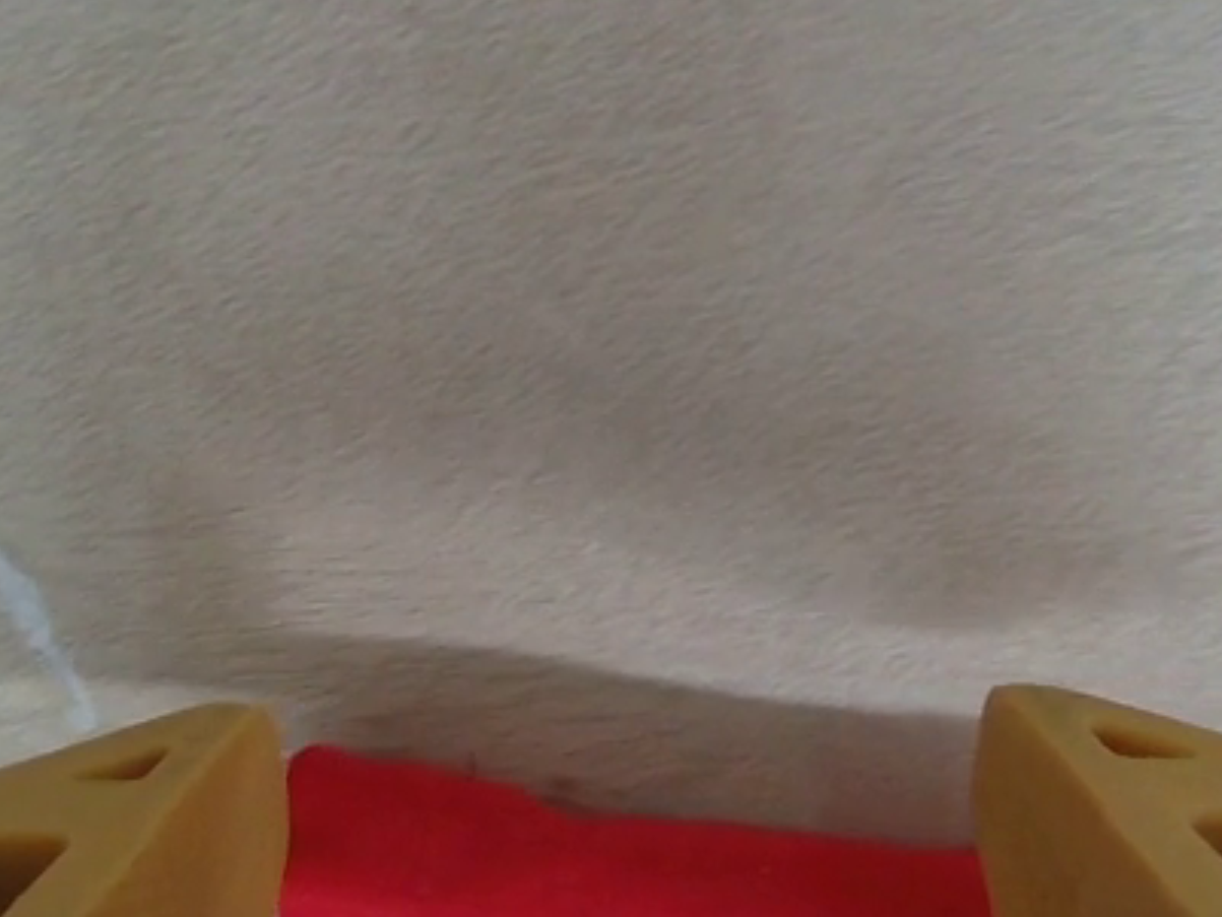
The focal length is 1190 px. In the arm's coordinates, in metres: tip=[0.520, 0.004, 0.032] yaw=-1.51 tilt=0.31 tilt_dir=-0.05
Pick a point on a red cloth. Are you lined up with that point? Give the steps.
Red cloth: at (461, 915)
Where the gripper would land: (615, 688)
Error right in the image ≈ -0.013 m
Error up in the image ≈ -0.015 m
Image right, in the arm's axes = (cos(yaw), sin(yaw)) = (cos(-1.51), sin(-1.51)) = (0.061, -0.998)
Image up, in the arm's axes = (-sin(yaw), cos(yaw)) = (0.998, 0.061)
Move = error right × image right + error up × image up = -0.013 × (0.061, -0.998) + (-0.015) × (0.998, 0.061) = (-0.016, 0.012) m
New position = tip + move = (0.520, 0.004) + (-0.016, 0.012) = (0.504, 0.016) m
Distance to move = √((-0.016)² + 0.012²) = 0.02000 m
Lined up (within 0.02 m)? 0.02000 ≥ 0.02, so no
